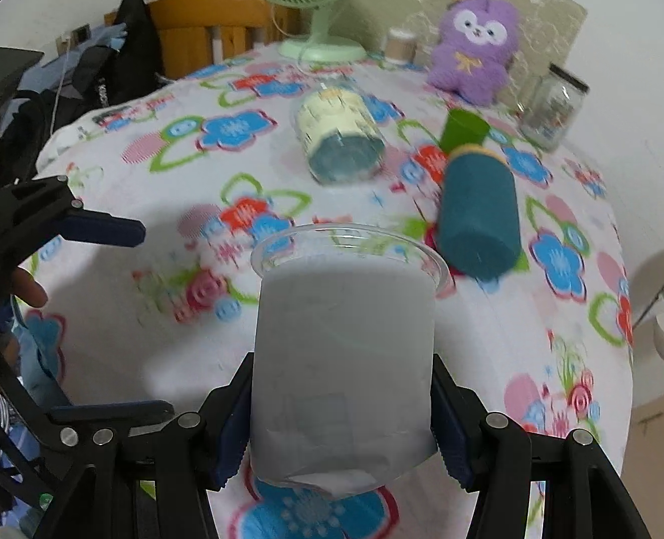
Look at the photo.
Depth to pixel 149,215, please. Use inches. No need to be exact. approx. 9 inches
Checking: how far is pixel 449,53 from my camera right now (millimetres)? approx. 392 millimetres
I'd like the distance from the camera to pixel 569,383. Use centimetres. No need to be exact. approx. 17 centimetres
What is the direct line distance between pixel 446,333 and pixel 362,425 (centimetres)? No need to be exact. approx. 14 centimetres
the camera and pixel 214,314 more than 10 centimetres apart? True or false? true
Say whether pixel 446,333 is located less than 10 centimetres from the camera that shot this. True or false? false
